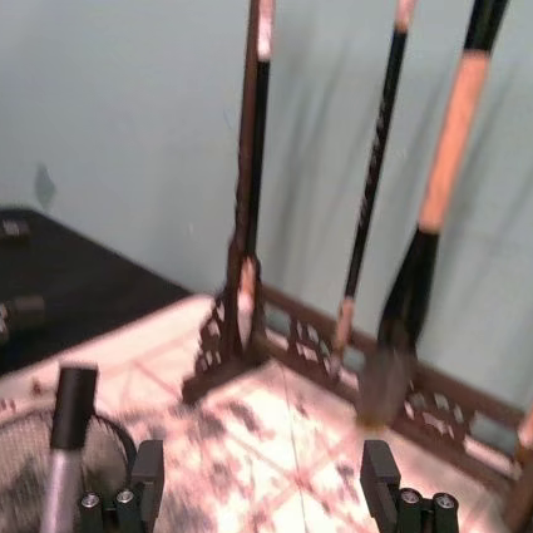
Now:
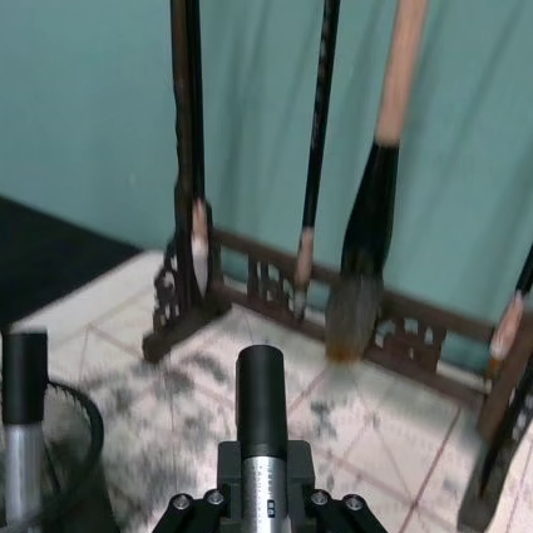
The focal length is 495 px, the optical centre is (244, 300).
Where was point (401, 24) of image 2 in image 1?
[451, 128]
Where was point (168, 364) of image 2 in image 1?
[204, 408]
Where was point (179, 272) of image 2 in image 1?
[225, 323]
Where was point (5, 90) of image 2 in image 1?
[87, 136]
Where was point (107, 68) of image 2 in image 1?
[180, 126]
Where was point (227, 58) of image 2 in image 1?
[291, 129]
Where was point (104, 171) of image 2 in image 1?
[166, 216]
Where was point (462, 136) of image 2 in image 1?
[508, 223]
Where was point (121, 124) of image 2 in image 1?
[186, 177]
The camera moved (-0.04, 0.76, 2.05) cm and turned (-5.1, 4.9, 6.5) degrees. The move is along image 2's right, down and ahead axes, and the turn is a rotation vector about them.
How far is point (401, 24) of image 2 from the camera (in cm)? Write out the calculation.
Match in image 1: (451, 128)
Lens distortion: small
Without the rotation = (451, 128) rotated by (5.1, -4.9, -6.5) degrees = (386, 63)
Disparity in y = 63 - 24 = 39 px
Pixels from centre = 63 - 300 = -237 px
Depth = (focal length · move down - pixels from centre · move ahead) / disparity = (495 · 0.76 - (-237) · 2.05) / 39 = (376.2 - (-485.85)) / 39 = 862.05 / 39 = 22.1 cm
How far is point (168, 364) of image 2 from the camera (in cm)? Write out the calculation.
Match in image 1: (204, 408)
Lens distortion: small
Without the rotation = (204, 408) rotated by (5.1, -4.9, -6.5) degrees = (172, 370)
Disparity in y = 370 - 364 = 6 px, too small to triangulate
Depth ≈ 34.9 cm
